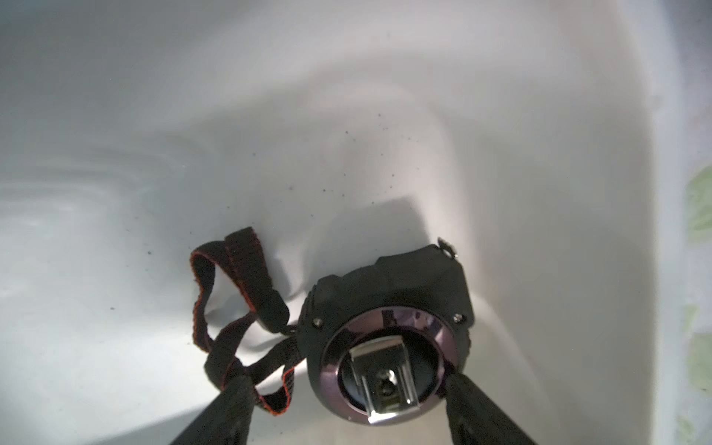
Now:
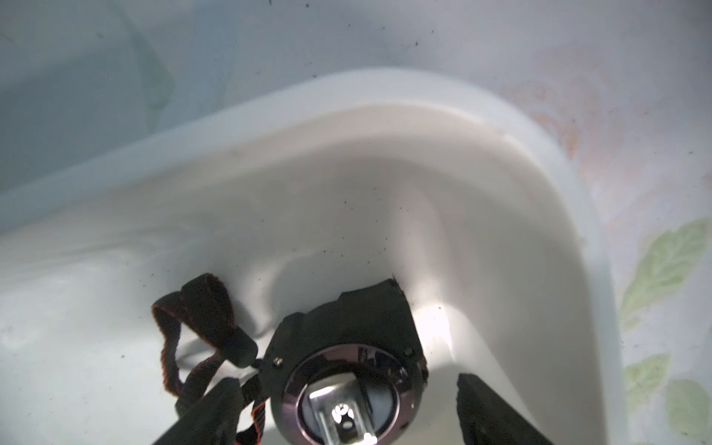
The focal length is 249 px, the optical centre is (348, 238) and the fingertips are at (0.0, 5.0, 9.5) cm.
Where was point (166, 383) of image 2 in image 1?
[195, 337]
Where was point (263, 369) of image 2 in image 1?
[300, 329]
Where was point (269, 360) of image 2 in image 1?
[309, 320]
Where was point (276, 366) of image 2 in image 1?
[316, 327]
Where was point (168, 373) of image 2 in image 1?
[197, 326]
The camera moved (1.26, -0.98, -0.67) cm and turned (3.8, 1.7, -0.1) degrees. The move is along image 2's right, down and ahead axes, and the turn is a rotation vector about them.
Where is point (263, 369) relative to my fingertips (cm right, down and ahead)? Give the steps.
Match in image 1: (300, 329)
Lens distortion: small
Without the rotation = (300, 329) rotated by (-3.8, -1.7, 0.1) degrees = (291, 349)
Shift in x = 291 - 263 = 28 px
Pixels from centre = 291 - 348 = -57 px
Depth = (focal length * move right - pixels from centre * move ahead) / shift = (249 * 1.26 - (-57) * (-0.67)) / 28 = (313.74 - 38.19) / 28 = 275.55 / 28 = 9.8 cm
Right of the camera: about -3.4 cm
Down from the camera: about 4.8 cm
From the fingertips = (right, down, depth) - fingertips = (-3.4, 4.8, 9.8) - (0.0, 5.0, 9.5) = (-3.4, -0.2, 0.3) cm
Between the fingers? maybe
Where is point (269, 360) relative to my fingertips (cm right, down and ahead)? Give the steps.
Match in image 1: (309, 320)
Lens distortion: small
Without the rotation = (309, 320) rotated by (-3.8, -1.7, 0.1) degrees = (300, 339)
Shift in x = 300 - 269 = 31 px
Pixels from centre = 300 - 348 = -48 px
Depth = (focal length * move right - pixels from centre * move ahead) / shift = (249 * 1.26 - (-48) * (-0.67)) / 31 = (313.74 - 32.16) / 31 = 281.58 / 31 = 9.1 cm
Right of the camera: about -2.8 cm
Down from the camera: about 4.2 cm
From the fingertips = (right, down, depth) - fingertips = (-2.8, 4.2, 9.1) - (0.0, 5.0, 9.5) = (-2.8, -0.8, -0.4) cm
Between the fingers? maybe
